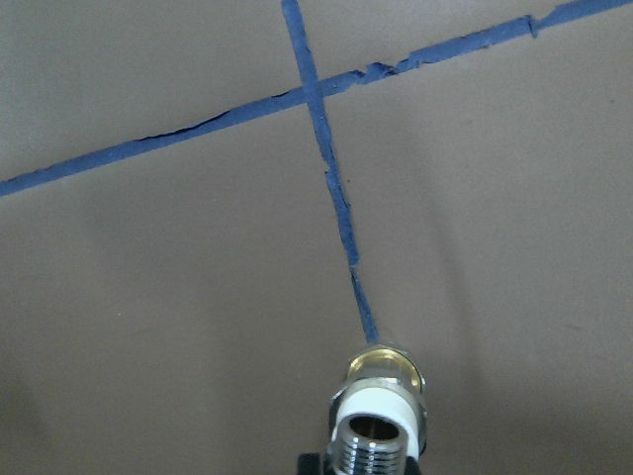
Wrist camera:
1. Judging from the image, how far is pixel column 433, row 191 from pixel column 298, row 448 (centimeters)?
Around 17.3 cm
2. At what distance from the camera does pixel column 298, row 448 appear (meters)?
Around 0.276 m
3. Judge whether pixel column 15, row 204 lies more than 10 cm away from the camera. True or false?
True
